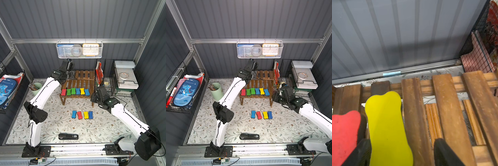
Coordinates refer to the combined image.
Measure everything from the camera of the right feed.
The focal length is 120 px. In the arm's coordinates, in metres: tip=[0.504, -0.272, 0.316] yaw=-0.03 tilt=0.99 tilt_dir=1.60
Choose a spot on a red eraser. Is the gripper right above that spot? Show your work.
Red eraser: at (341, 143)
Where the gripper would land: (401, 144)
Gap right in the image ≈ -0.058 m
Gap up in the image ≈ 0.001 m
Image right, in the arm's axes = (cos(yaw), sin(yaw)) = (cos(-0.03), sin(-0.03)) = (1.000, -0.030)
Image up, in the arm's axes = (-sin(yaw), cos(yaw)) = (0.030, 1.000)
Move = gap right × image right + gap up × image up = -0.058 × (1.000, -0.030) + 0.001 × (0.030, 1.000) = (-0.058, 0.003) m
Goal = tip + move = (0.504, -0.272) + (-0.058, 0.003) = (0.446, -0.269) m
Distance to move = √((-0.058)² + 0.003²) = 0.058 m
Lined up (within 0.02 m)? 0.058 ≥ 0.02, so no
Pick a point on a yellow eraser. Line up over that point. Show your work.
Yellow eraser: at (387, 133)
Where the gripper would land: (401, 144)
Gap right in the image ≈ -0.013 m
Gap up in the image ≈ 0.009 m
Image right, in the arm's axes = (cos(yaw), sin(yaw)) = (cos(-0.03), sin(-0.03)) = (1.000, -0.030)
Image up, in the arm's axes = (-sin(yaw), cos(yaw)) = (0.030, 1.000)
Move = gap right × image right + gap up × image up = -0.013 × (1.000, -0.030) + 0.009 × (0.030, 1.000) = (-0.013, 0.009) m
Goal = tip + move = (0.504, -0.272) + (-0.013, 0.009) = (0.491, -0.263) m
Distance to move = √((-0.013)² + 0.009²) = 0.016 m
Lined up to begin with (within 0.02 m)? 0.016 < 0.02, so yes
